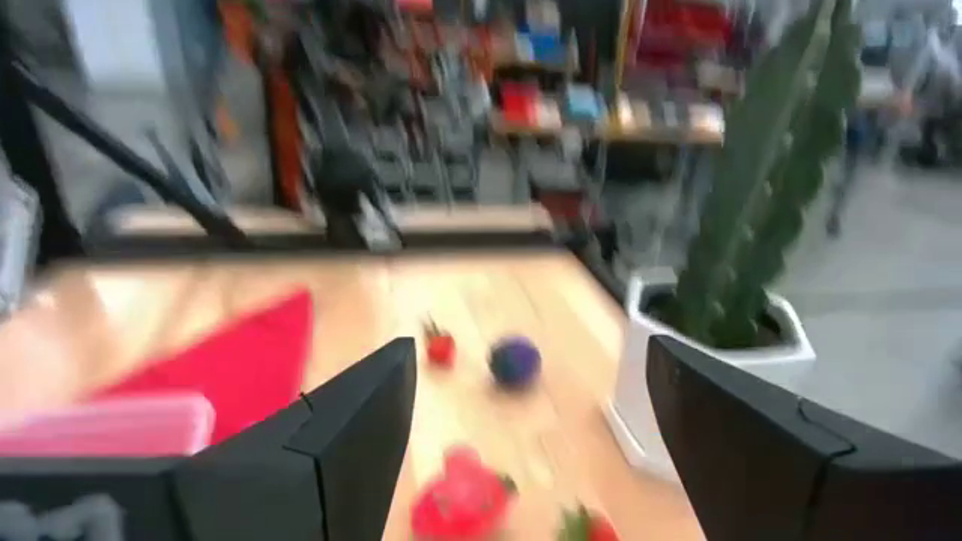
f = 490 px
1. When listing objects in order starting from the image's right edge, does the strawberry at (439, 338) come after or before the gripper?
after
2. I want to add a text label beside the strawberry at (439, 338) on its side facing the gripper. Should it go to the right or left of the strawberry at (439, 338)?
right
